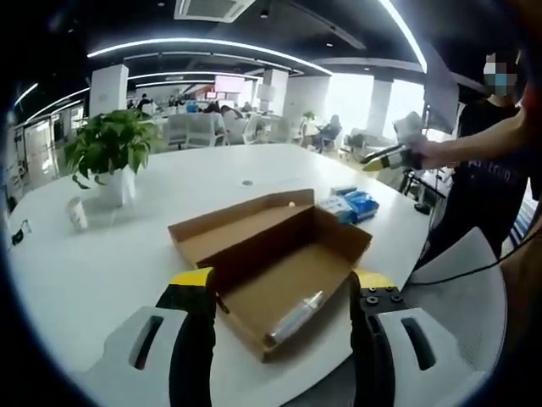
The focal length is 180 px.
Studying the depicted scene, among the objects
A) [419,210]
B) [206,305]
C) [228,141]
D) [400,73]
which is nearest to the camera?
[206,305]

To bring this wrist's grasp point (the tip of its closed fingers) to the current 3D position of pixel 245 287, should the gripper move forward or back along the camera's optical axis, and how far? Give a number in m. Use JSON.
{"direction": "forward", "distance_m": 0.160}

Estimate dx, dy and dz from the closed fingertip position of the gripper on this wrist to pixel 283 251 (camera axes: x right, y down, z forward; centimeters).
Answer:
(1.2, 6.5, 24.6)

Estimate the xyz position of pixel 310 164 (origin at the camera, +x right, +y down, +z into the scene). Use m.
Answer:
(0.176, -0.179, 0.977)

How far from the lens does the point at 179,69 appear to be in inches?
167.79

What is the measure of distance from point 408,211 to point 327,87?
5618 millimetres

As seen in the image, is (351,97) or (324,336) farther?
(351,97)

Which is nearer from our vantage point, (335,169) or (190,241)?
(190,241)

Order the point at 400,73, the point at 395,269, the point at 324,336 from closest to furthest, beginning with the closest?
1. the point at 324,336
2. the point at 395,269
3. the point at 400,73

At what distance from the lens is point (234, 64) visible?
497.2 centimetres

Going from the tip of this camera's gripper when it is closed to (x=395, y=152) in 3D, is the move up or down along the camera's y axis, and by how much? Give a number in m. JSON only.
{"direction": "up", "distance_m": 0.155}

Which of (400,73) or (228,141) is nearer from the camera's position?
(228,141)

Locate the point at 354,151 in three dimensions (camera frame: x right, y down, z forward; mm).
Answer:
(1987, -1199, 4317)

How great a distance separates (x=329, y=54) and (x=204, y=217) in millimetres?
5411

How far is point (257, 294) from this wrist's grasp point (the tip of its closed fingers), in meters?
0.19

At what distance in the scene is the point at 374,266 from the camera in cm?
35.9

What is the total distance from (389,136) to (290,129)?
2836 mm

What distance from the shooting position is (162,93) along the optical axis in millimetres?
4512

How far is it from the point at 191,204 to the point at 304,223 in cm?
33.3

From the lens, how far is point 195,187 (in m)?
0.59

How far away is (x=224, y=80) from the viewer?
2817 mm

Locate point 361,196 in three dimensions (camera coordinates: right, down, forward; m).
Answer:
(0.277, -0.003, 0.559)

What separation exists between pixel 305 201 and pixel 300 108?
6.16 metres

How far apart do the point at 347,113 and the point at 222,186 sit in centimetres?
520.8

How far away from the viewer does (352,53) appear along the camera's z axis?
3.21m

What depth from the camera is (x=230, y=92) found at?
3023 mm

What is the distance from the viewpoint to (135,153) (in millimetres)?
348
